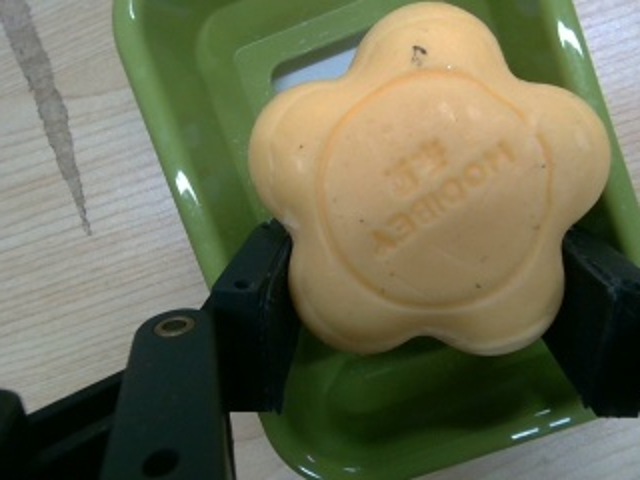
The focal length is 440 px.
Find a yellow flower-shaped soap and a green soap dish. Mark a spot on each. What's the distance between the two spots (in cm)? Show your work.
Yellow flower-shaped soap: pixel (429, 161), depth ≈ 6.4 cm
Green soap dish: pixel (395, 415), depth ≈ 11.1 cm
Offset in the image plane ≈ 5.6 cm
Depth offset = 11.1 − 6.4 = 4.7 cm
Total distance = √(offset in the image plane² + depth offset²) = √(5.6² + 4.7²) = 7.3 cm
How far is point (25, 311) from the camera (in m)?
0.13
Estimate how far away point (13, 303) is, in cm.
13.5
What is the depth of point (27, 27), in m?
0.13
